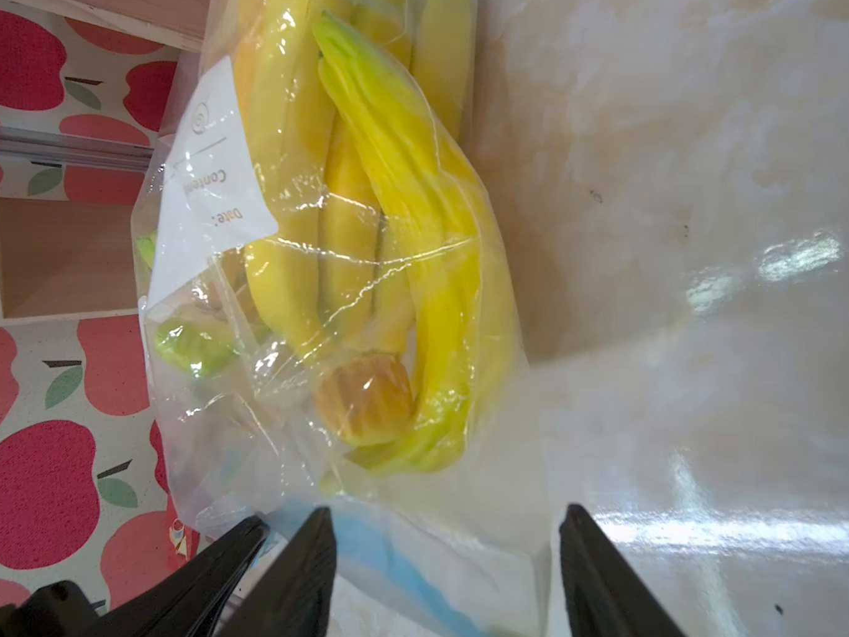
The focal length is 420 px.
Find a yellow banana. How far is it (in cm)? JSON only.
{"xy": [288, 118], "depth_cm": 14.5}
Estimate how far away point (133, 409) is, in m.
0.719
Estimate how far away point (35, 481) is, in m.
0.618
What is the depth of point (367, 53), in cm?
14.1
